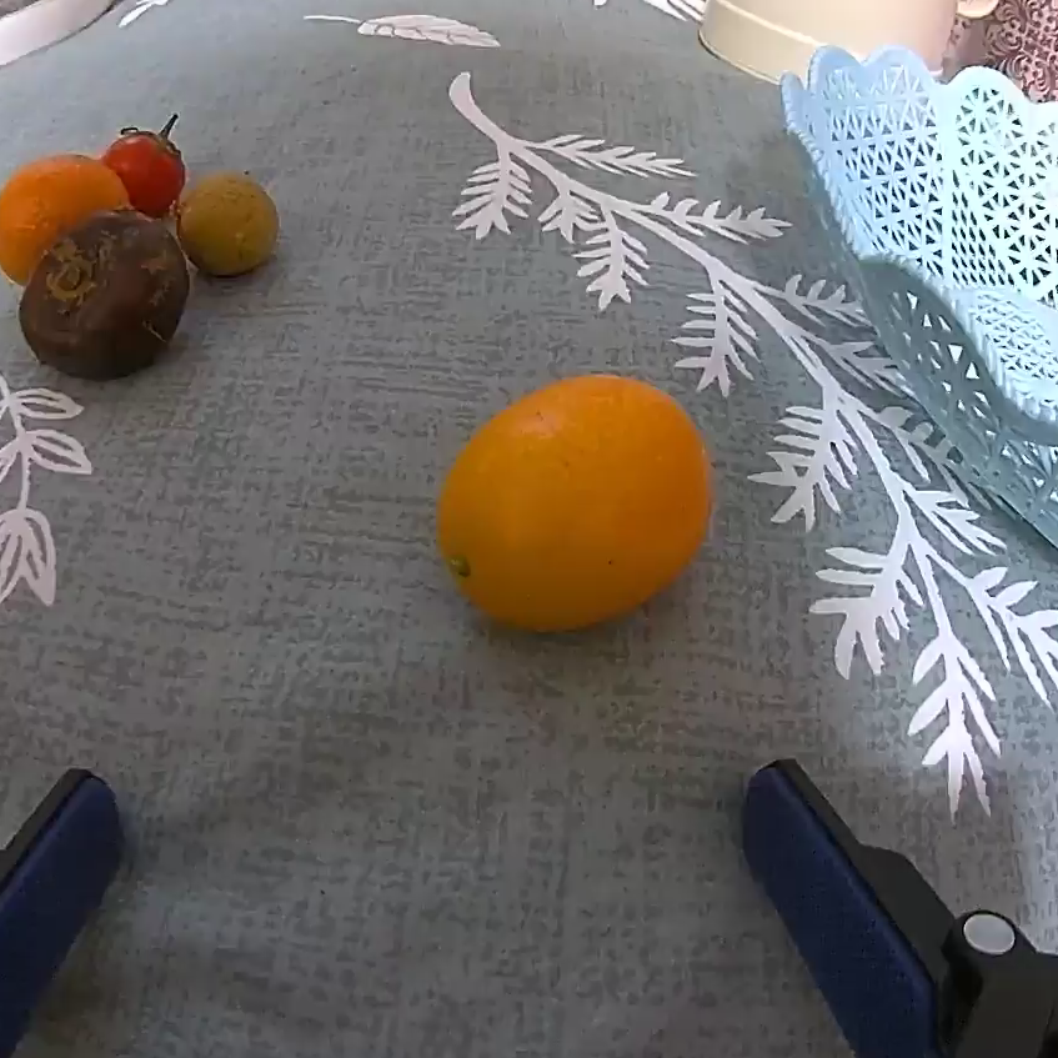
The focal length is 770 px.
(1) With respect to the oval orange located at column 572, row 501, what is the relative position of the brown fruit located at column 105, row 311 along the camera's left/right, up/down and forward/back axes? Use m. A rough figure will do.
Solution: Left by 0.09 metres, up by 0.05 metres and forward by 0.04 metres
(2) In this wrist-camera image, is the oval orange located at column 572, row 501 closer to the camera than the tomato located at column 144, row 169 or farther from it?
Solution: Closer
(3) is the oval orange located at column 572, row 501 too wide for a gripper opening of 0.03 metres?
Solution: Yes
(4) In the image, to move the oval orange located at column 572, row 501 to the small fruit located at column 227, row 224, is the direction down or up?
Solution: Up
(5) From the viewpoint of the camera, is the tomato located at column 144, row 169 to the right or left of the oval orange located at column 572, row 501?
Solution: Left
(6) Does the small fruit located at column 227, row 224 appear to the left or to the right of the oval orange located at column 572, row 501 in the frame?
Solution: Left
